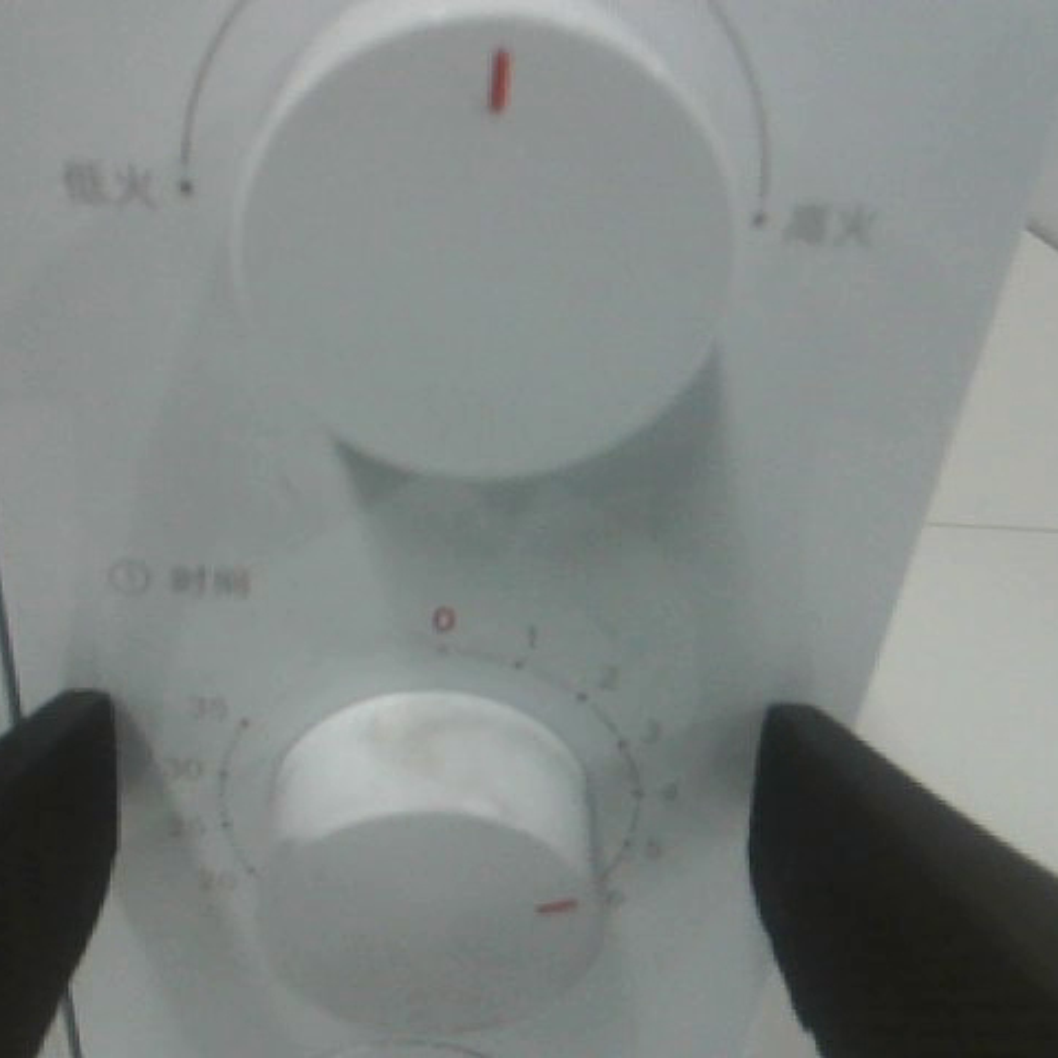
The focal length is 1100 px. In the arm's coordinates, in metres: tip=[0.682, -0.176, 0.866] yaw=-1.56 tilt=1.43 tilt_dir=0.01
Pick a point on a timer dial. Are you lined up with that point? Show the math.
Timer dial: pixel (422, 849)
Where the gripper would land if lowered straight down: (449, 776)
Error right in the picture ≈ -0.003 m
Error up in the picture ≈ -0.011 m
Picture right, in the arm's axes = (cos(yaw), sin(yaw)) = (cos(-1.56), sin(-1.56)) = (0.011, -1.000)
Picture up, in the arm's axes = (-sin(yaw), cos(yaw)) = (1.000, 0.011)
Move = error right × picture right + error up × picture up = -0.003 × (0.011, -1.000) + (-0.011) × (1.000, 0.011) = (-0.011, 0.003) m
Goal = tip + move = (0.682, -0.176) + (-0.011, 0.003) = (0.671, -0.173) m
Length of the move = √((-0.011)² + 0.003²) = 0.011 m
Lined up (within 0.02 m)? 0.011 < 0.02, so yes
